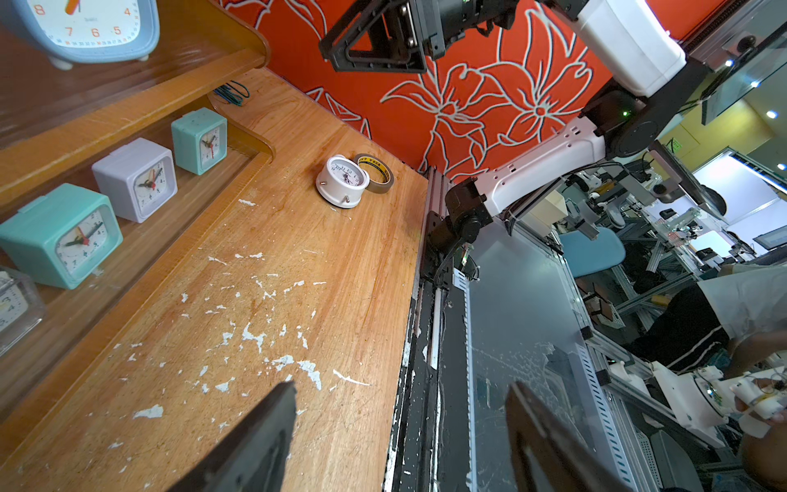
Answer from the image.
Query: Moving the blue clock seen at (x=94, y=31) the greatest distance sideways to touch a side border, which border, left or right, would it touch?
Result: Right.
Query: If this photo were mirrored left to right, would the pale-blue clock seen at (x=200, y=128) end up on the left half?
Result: No.
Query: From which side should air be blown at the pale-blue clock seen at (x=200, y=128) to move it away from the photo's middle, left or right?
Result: Right.
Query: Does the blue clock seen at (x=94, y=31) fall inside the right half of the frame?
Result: No.
